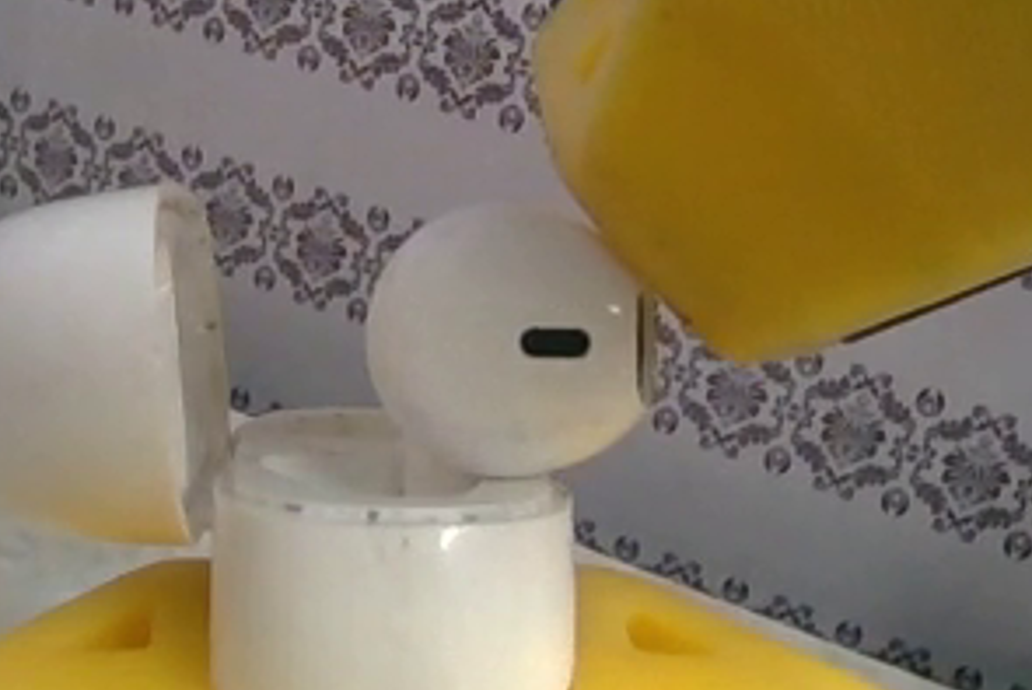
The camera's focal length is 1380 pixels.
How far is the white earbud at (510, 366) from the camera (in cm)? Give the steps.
Physical span ~ 1.6 cm
Opposite edges: (510, 204), (510, 478)
Apparent span = 478 - 204 = 274 px
Distance = focal length * physical span / apparent span = 1380 * 1.6 / 274 = 8.1 cm
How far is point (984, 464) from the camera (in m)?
0.665
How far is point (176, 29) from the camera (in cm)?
78.8
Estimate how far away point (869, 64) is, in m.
0.085
